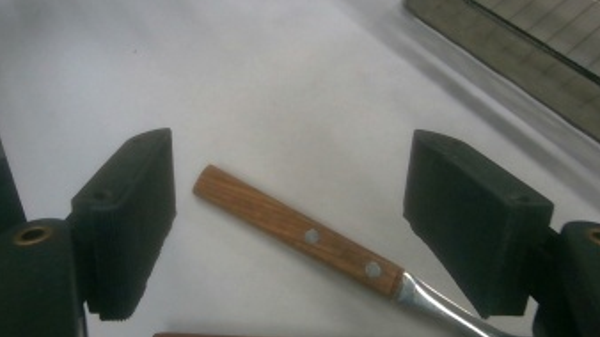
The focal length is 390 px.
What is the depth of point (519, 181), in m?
0.073
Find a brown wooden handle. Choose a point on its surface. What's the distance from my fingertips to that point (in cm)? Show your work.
Where the fingertips would meet: at (285, 150), depth ≈ 11.2 cm
Brown wooden handle: at (260, 210), depth ≈ 17.1 cm
Ahead = object depth − fingertip depth = 17.1 − 11.2 = 5.9 cm
Right of the fingertips ≈ -0.7 cm
Down from the fingertips ≈ 3.0 cm
Straight-line distance = √(ahead² + right² + down²) = √(5.9² + (-0.7)² + 3.0²) = 6.7 cm
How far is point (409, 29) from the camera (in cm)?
21.0
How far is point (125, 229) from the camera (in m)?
0.067
